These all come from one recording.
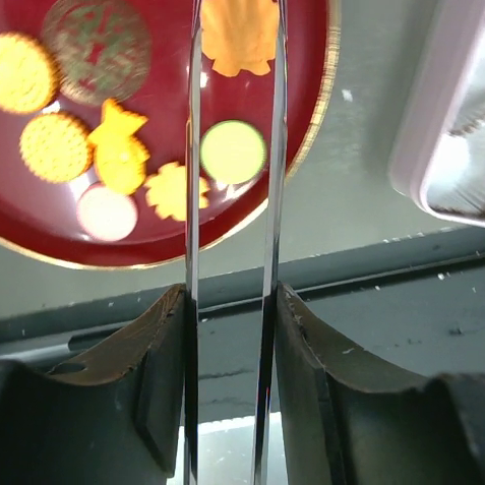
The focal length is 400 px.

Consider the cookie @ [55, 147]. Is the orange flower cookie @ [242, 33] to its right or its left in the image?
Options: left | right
right

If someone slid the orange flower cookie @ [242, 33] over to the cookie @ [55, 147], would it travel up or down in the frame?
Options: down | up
down

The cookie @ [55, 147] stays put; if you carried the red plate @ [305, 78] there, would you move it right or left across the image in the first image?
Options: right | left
left

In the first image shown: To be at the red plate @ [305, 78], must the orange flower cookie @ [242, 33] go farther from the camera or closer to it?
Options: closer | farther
farther

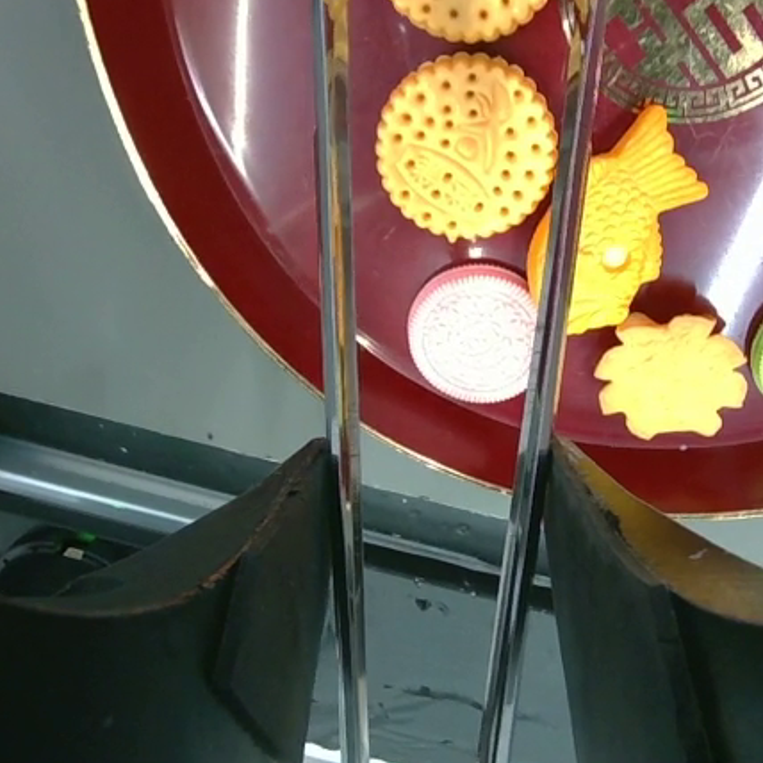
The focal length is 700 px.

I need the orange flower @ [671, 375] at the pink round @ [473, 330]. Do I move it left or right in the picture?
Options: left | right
left

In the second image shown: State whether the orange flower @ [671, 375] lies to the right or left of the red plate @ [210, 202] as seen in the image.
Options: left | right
right

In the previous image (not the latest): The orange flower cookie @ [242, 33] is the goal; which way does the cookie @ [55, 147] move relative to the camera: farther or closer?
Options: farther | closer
closer

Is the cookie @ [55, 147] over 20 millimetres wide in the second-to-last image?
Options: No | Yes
Yes

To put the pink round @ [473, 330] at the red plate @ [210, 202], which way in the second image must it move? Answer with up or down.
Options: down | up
up

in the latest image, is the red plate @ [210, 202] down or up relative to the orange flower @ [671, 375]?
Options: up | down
up

